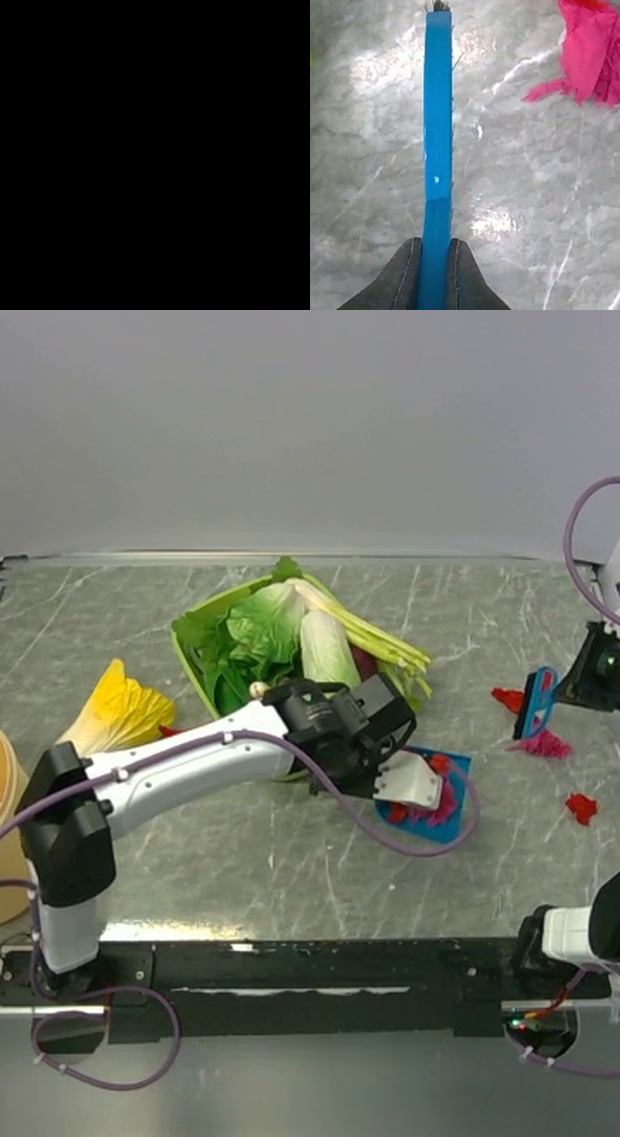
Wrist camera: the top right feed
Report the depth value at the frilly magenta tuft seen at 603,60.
11.9 inches
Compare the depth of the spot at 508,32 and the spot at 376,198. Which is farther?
The spot at 376,198
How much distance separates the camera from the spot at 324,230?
16.1 inches
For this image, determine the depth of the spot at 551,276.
14.0 inches
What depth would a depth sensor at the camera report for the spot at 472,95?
13.7 inches
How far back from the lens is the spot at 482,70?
13.5 inches
